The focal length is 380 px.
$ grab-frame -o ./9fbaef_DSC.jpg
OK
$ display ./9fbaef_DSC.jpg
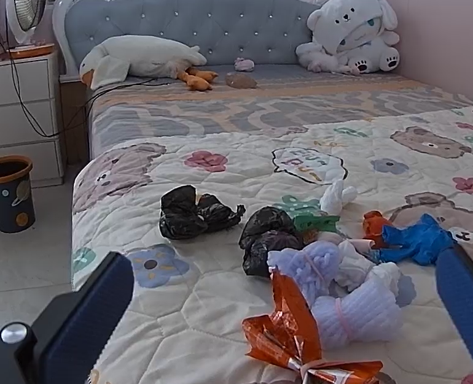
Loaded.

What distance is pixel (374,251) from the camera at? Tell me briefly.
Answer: I'd estimate 0.45 meters.
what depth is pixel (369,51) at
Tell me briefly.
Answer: 2.17 meters from the camera.
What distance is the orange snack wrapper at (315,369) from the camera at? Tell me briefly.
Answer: Looks like 0.25 meters.
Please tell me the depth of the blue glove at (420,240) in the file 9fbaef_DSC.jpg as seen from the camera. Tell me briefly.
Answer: That's 0.44 meters.
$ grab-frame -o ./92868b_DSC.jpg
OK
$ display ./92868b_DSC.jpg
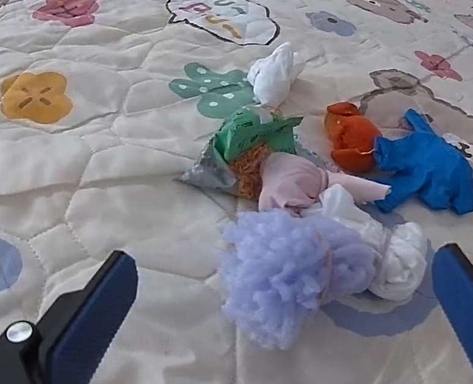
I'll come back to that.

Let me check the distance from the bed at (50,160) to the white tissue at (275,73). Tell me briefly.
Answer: ~0.19 meters
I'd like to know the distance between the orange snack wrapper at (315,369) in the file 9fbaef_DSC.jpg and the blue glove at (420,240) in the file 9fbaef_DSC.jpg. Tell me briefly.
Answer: It's about 0.26 meters.
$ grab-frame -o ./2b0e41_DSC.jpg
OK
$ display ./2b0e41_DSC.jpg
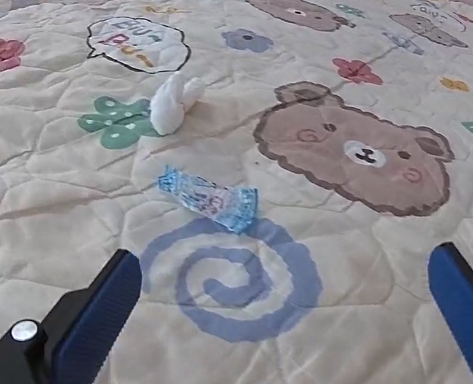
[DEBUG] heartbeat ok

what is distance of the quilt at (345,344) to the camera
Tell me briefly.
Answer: Somewhere near 0.22 meters.
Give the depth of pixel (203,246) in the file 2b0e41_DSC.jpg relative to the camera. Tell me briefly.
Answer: Looks like 0.27 meters.
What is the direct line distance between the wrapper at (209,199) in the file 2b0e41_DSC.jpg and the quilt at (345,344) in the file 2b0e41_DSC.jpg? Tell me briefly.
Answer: It comes to 0.15 meters.
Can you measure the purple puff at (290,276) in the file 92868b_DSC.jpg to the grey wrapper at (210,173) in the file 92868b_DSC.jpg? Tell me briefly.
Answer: Roughly 0.10 meters.
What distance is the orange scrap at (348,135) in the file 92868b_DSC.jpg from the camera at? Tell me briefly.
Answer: Maybe 0.28 meters.
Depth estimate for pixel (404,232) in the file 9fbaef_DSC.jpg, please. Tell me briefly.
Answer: The depth is 0.47 meters.
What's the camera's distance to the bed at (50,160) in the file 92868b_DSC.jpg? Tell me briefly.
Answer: 0.22 meters, roughly.
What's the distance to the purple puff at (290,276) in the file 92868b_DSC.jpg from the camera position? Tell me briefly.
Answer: 0.15 meters, roughly.
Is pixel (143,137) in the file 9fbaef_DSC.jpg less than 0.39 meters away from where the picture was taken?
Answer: No.
